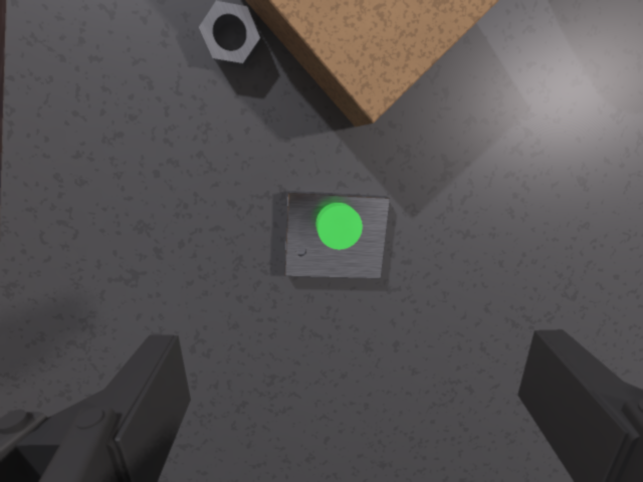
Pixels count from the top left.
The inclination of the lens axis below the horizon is 74 degrees.
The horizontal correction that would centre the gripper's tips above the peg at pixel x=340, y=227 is 2.1 cm.
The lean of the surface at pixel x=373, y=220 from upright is 90 degrees.
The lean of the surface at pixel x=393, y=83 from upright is 90 degrees.
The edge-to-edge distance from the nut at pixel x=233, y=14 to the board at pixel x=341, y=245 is 8.7 cm.
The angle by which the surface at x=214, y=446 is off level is 0 degrees.
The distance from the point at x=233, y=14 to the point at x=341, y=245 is 16.1 cm.
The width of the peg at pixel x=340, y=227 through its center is 3.1 cm.
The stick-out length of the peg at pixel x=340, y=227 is 1.3 cm.
